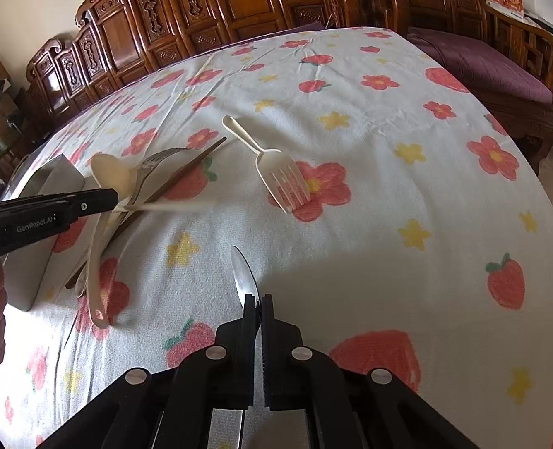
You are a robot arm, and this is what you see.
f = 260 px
Check whether the point at column 306, row 168 lies at a greater depth than the point at column 291, row 130. (yes/no)
no
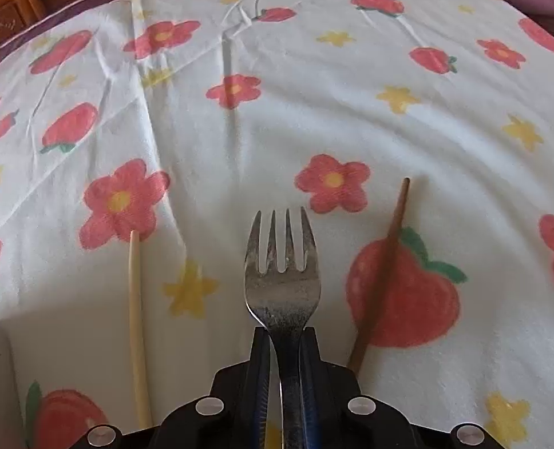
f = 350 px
Check whether the point at column 302, row 72 lies at a greater depth than the point at column 225, row 272. (yes/no)
yes
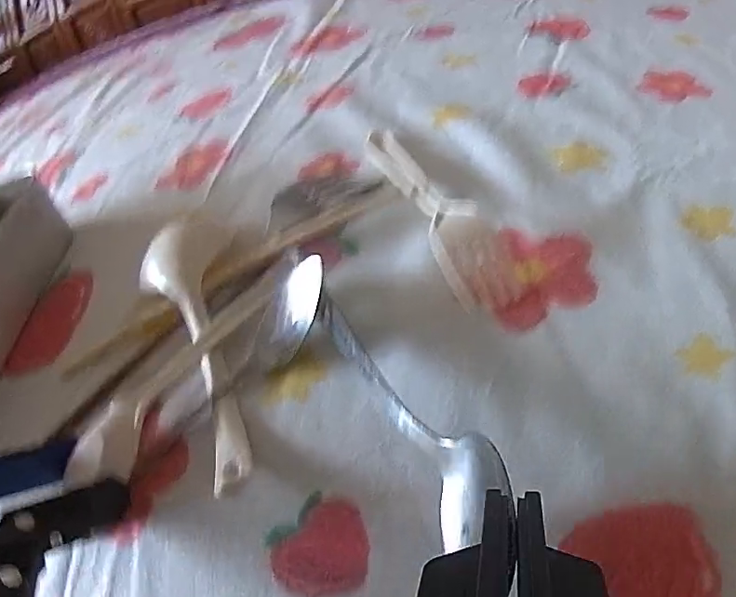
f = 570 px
Check whether the point at column 399, row 497 lies at a greater depth than the point at column 445, row 580. (yes/no)
yes
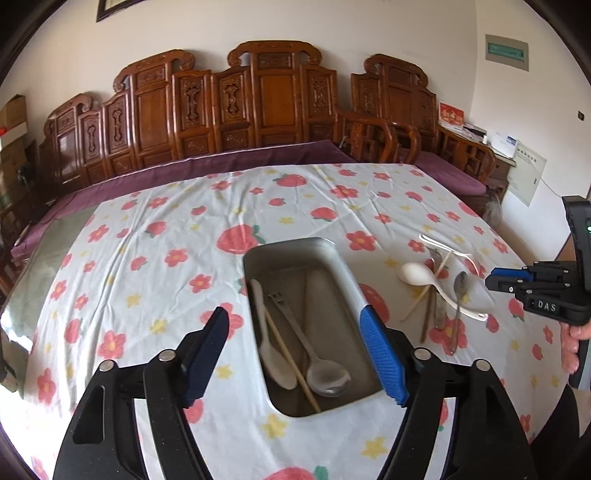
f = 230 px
Check whether the point at column 383, row 307 lies at a greater depth than the point at column 157, row 94. (yes/no)
no
